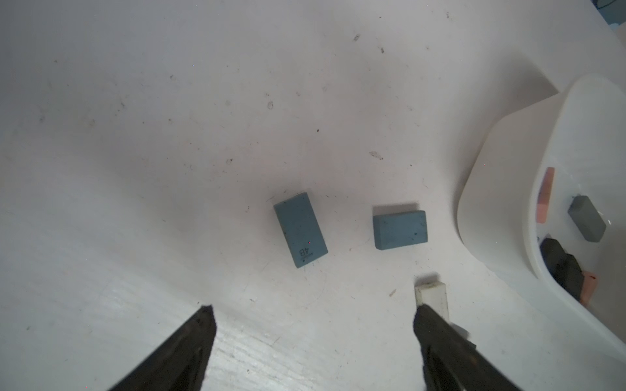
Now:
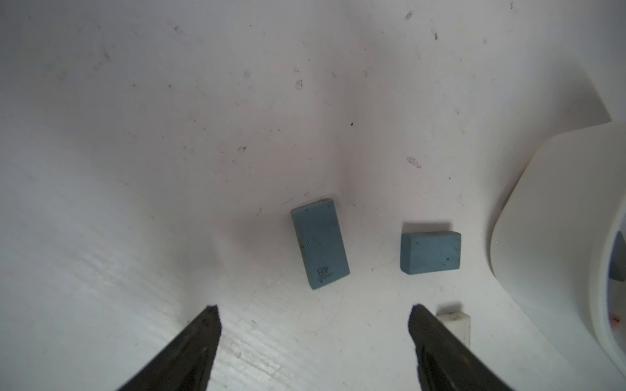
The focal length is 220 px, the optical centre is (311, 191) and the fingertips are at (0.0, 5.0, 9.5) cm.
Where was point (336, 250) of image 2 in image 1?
[313, 233]
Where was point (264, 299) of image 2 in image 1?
[258, 281]
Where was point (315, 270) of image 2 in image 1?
[297, 252]
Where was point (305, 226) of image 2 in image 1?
[286, 217]
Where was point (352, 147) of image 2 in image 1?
[320, 149]
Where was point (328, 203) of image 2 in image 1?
[302, 196]
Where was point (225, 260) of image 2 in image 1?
[222, 250]
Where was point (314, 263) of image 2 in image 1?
[296, 246]
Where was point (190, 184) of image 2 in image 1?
[191, 193]
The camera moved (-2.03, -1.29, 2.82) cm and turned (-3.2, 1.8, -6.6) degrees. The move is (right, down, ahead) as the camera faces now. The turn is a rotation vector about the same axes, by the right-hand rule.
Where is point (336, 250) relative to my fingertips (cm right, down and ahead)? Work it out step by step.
In image 1: (313, 233)
Lens distortion: small
Without the rotation = (313, 233) rotated by (3.2, -1.8, 6.6) degrees = (302, 220)
Parallax in x = 302 - 336 = -34 px
Pixels from centre = 302 - 311 = -9 px
Depth = (focal length * move right - pixels from centre * move ahead) / parallax = (220 * (-2.03) - (-9) * 2.82) / (-34) = (-446.6 - (-25.38)) / (-34) = -421.22 / (-34) = 12.4 cm
Right of the camera ~ 1.4 cm
Down from the camera ~ 3.1 cm
From the fingertips = (right, down, depth) - fingertips = (1.4, 3.1, 12.4) - (0.0, 5.0, 9.5) = (1.4, -1.9, 2.9) cm
Is that point where the fingertips would close? no
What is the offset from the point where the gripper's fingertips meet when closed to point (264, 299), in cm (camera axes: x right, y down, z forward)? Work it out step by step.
In image 1: (258, 281)
Lens distortion: small
Without the rotation = (258, 281) rotated by (3.2, -1.8, 6.6) degrees = (243, 261)
Parallax in y = 261 - 299 = -38 px
Pixels from centre = 261 - 191 = 70 px
Depth = (focal length * move down - pixels from centre * move ahead) / parallax = (220 * (-1.29) - 70 * 2.82) / (-38) = (-283.8 - 197.4) / (-38) = -481.2 / (-38) = 12.7 cm
Right of the camera ~ -2.7 cm
Down from the camera ~ 5.9 cm
From the fingertips = (right, down, depth) - fingertips = (-2.7, 5.9, 12.7) - (0.0, 5.0, 9.5) = (-2.7, 0.9, 3.2) cm
Is that point where the fingertips would close? no
